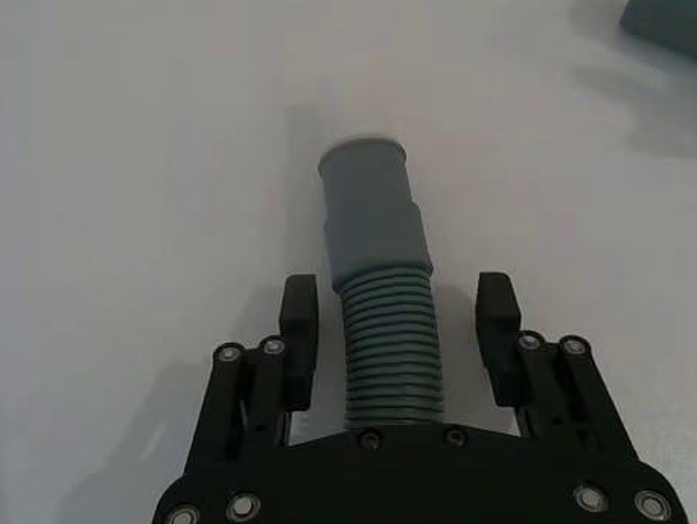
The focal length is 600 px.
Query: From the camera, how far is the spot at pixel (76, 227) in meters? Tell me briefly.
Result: Approximately 0.183m.
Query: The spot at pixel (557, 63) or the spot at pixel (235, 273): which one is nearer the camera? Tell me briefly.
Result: The nearer one is the spot at pixel (235, 273).
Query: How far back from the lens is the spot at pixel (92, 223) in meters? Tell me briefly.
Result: Its depth is about 0.184m.
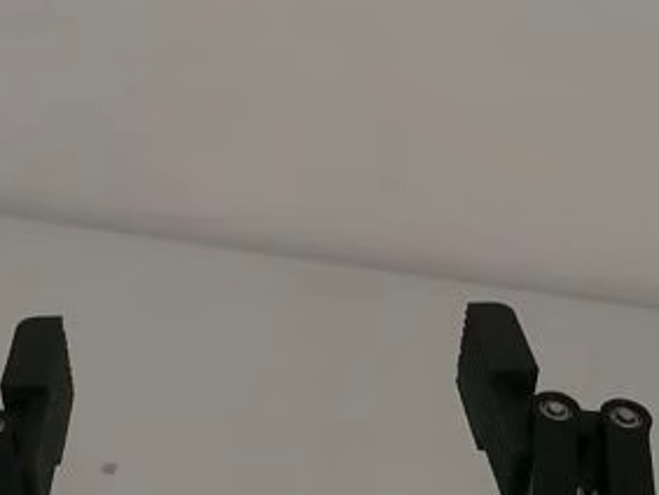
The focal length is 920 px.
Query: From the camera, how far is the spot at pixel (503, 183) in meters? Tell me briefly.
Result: Approximately 0.445m.
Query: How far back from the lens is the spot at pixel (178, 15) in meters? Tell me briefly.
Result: Its depth is about 0.426m.
